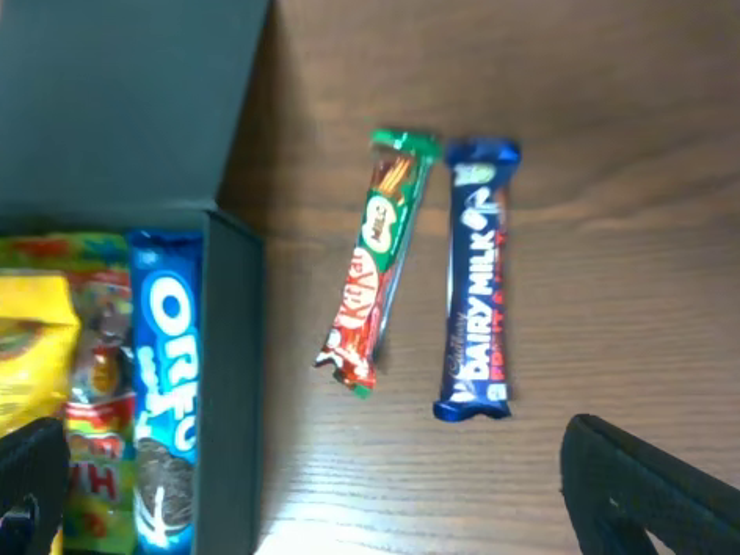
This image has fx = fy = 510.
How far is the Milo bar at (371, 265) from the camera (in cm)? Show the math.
Real size ≈ 13.8 cm
Endpoints: (339, 381), (409, 132)
Apparent size = √((409 - 339)² + (381 - 132)²) = 259 px
Distance = focal length × real size / apparent size = 510 × 13.8 / 259 = 27.2 cm
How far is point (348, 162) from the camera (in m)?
0.295
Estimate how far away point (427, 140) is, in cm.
27.3
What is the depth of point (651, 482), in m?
0.069
